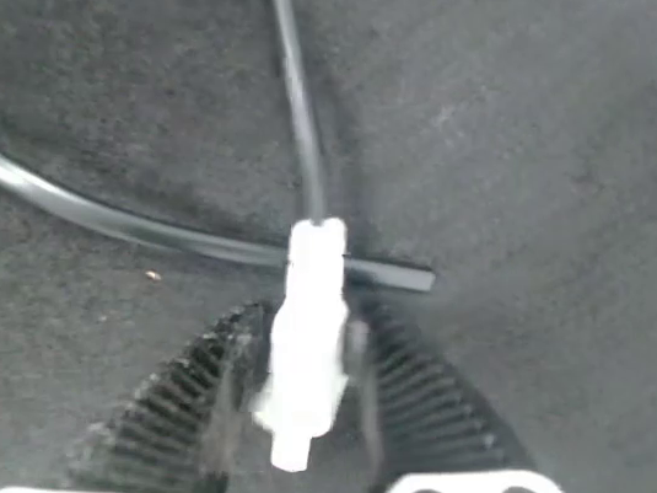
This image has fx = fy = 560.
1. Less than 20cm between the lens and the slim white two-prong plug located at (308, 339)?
yep
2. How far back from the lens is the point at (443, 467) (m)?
0.085m
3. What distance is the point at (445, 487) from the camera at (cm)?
7.8cm
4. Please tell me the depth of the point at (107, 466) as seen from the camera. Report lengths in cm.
8.2cm
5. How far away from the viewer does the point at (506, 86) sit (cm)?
11.3cm
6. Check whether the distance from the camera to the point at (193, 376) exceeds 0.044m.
yep
